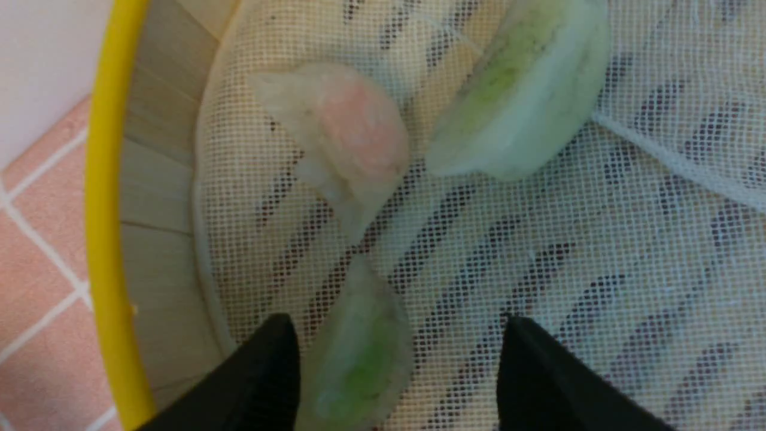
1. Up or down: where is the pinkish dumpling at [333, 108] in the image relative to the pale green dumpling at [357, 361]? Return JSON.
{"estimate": "up"}
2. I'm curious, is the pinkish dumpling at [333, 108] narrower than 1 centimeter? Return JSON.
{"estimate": false}
